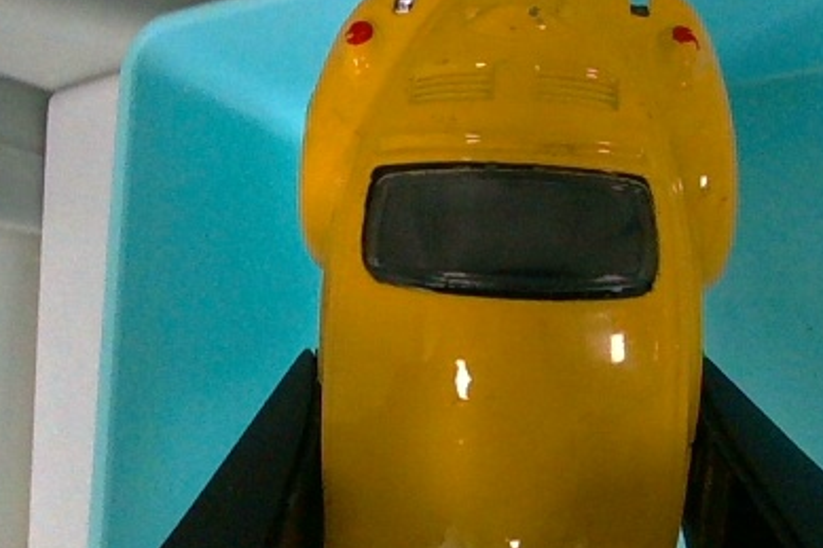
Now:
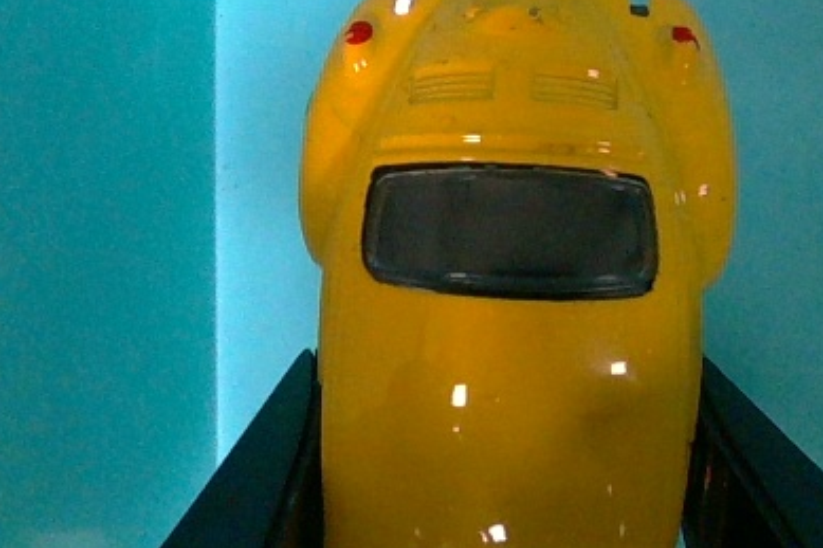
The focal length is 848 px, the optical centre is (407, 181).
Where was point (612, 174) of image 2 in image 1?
moved
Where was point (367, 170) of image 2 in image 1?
moved
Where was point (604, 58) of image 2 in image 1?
moved
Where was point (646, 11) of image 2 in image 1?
on the gripper
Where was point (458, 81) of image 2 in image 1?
moved
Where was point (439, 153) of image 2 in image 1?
moved
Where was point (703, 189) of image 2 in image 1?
moved
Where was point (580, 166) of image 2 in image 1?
moved
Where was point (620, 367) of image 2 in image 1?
moved
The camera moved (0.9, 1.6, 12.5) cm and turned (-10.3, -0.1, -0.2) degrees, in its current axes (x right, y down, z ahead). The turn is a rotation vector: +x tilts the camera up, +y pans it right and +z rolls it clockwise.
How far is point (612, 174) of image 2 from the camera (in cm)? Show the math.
Match in image 1: it moved, so can't triangulate
Estimated depth: about 7.5 cm
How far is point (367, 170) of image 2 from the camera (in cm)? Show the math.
Match in image 1: it moved, so can't triangulate
Estimated depth: about 7.9 cm
